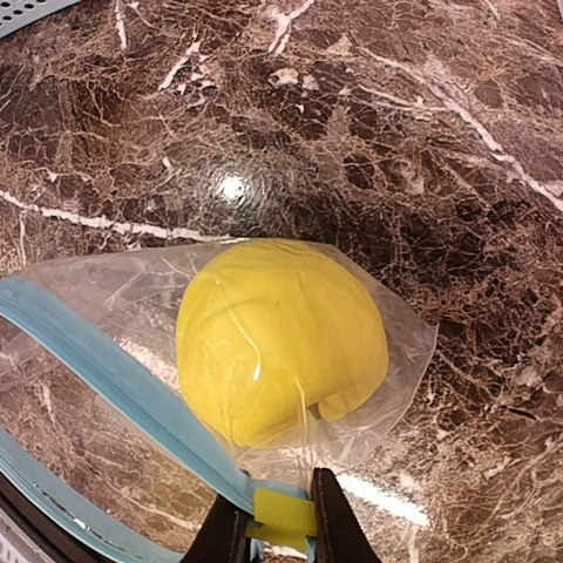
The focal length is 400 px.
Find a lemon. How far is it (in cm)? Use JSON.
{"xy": [282, 339], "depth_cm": 11.1}
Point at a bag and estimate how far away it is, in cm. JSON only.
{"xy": [146, 480], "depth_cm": 21.5}
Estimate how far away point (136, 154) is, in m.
0.223
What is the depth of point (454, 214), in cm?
18.0
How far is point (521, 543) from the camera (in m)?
0.162
